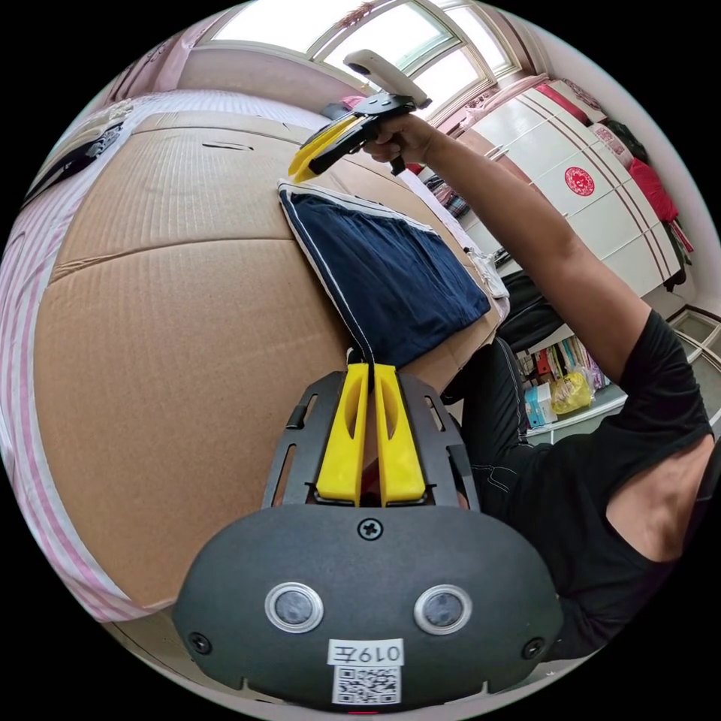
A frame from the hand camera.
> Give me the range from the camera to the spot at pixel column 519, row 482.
38.0 cm
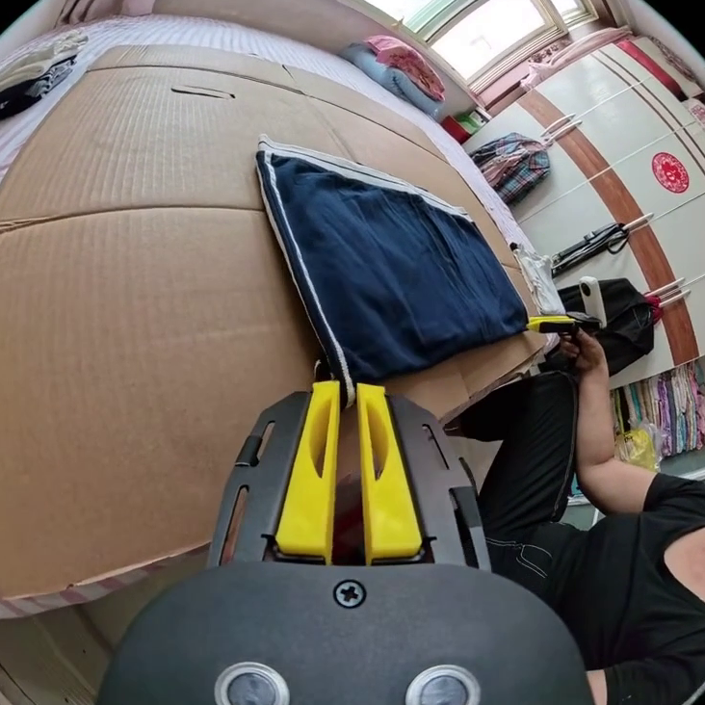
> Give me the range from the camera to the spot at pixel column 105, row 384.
14.5 cm
